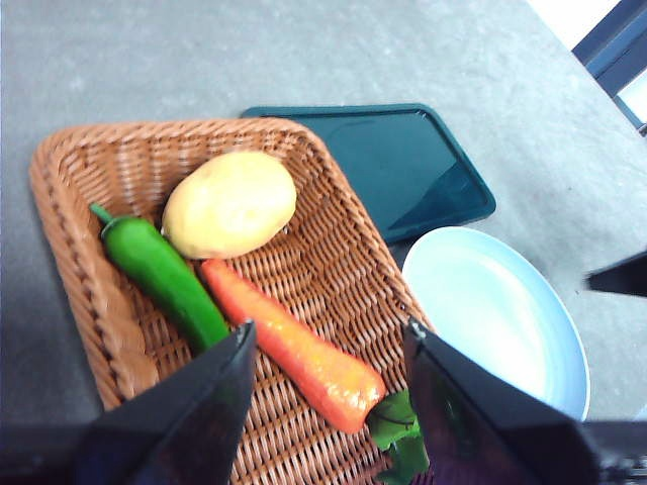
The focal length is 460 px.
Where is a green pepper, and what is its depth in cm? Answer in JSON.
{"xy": [161, 275], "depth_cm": 26.5}
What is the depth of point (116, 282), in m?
0.27
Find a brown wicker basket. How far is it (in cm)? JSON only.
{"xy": [334, 203], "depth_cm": 34.2}
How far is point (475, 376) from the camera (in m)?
0.08
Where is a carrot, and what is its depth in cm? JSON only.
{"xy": [297, 347], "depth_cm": 27.6}
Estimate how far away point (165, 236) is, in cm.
29.0
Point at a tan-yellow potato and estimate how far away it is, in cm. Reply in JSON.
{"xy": [230, 205], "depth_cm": 27.9}
